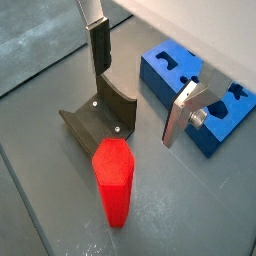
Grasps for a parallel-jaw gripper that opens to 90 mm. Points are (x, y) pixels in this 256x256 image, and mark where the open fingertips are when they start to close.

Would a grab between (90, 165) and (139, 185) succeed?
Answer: Yes

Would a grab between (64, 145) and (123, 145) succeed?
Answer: No

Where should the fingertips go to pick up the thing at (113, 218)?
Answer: [[87, 183], [141, 174]]

